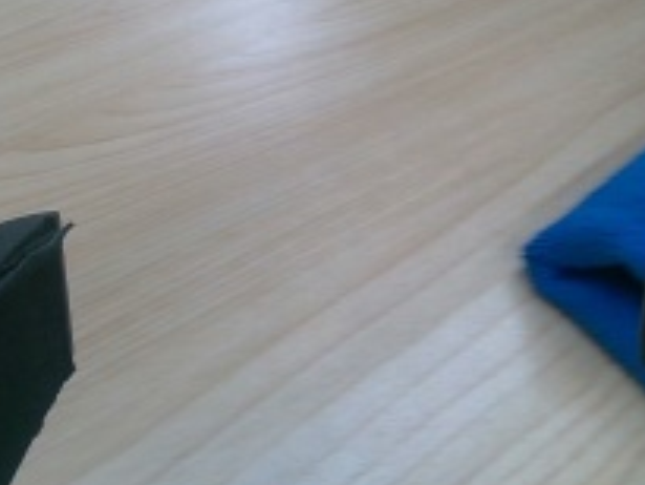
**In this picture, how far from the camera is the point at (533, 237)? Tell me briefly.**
Relative to the camera, the point at (533, 237) sits at a depth of 18.9 cm.

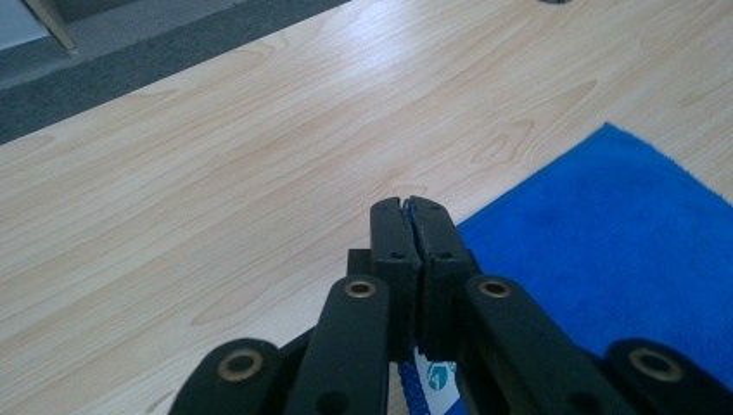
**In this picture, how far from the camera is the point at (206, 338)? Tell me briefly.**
Relative to the camera, the point at (206, 338) sits at a depth of 19.6 cm.

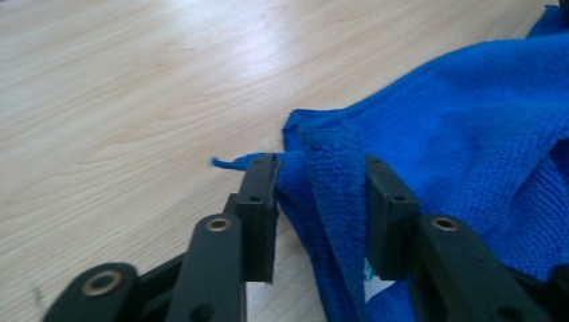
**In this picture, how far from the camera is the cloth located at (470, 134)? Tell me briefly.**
Relative to the camera, the cloth located at (470, 134) sits at a depth of 15.9 cm.

